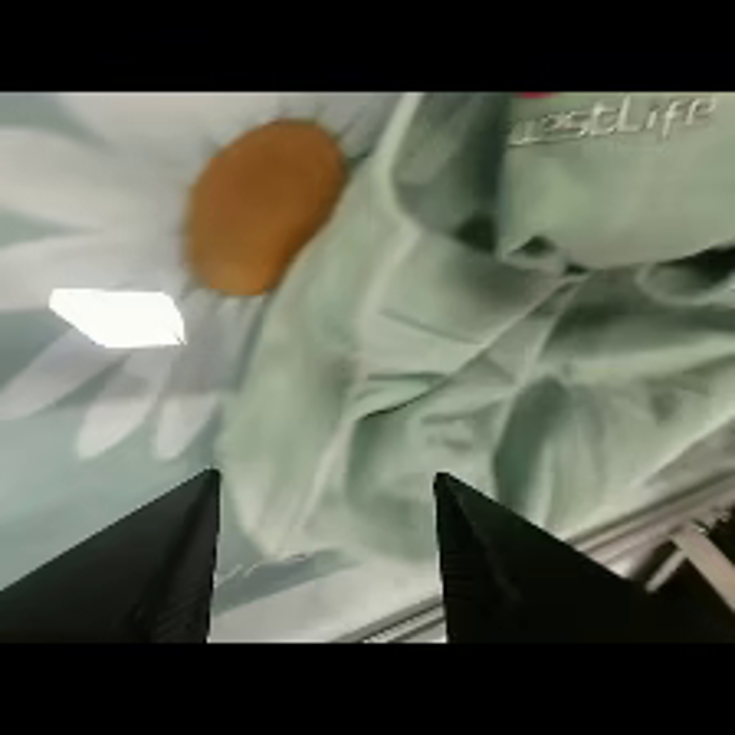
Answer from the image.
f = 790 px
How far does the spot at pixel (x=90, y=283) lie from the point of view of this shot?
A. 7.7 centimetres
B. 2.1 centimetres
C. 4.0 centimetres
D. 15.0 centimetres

D

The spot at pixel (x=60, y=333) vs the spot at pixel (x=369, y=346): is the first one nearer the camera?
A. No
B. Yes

B

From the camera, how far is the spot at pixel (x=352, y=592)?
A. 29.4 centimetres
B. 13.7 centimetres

A

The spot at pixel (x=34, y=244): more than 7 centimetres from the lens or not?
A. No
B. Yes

B

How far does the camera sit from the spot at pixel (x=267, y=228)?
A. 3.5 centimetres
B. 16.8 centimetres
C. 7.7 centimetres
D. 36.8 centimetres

B

